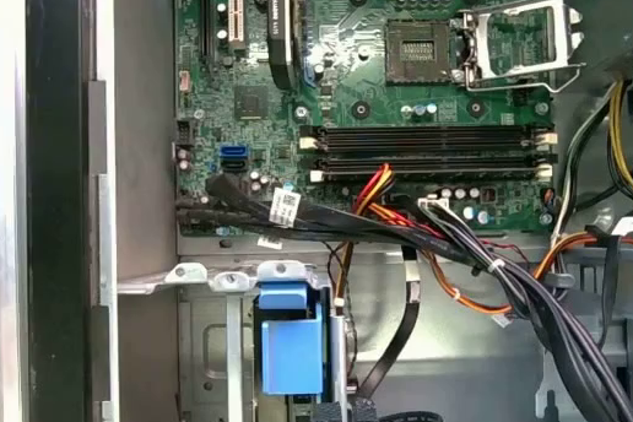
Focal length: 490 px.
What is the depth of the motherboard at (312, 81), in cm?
31.4
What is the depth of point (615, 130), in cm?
29.3
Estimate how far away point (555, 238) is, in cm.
29.8
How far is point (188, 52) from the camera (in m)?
0.317
